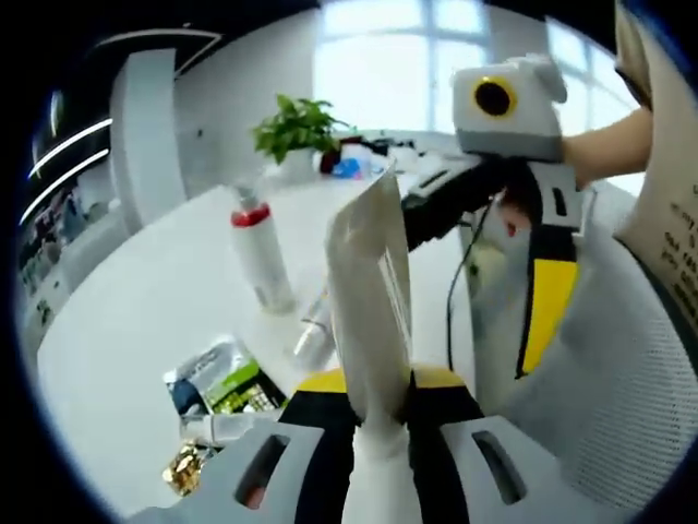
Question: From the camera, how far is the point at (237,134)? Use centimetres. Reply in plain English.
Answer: Measured from the camera, the point at (237,134) is 201.4 cm away.

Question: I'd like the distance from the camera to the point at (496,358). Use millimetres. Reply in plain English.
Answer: Measured from the camera, the point at (496,358) is 212 mm away.

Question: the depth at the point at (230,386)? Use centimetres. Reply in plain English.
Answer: The point at (230,386) lies at roughly 17.6 cm from the camera.

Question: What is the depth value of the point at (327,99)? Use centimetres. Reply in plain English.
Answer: From the viewpoint of this photo, the point at (327,99) is 177.1 cm away.

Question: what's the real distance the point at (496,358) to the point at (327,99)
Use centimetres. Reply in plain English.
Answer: The vector from the point at (496,358) to the point at (327,99) has a length of 238.3 cm.

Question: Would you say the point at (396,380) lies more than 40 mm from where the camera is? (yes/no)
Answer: yes

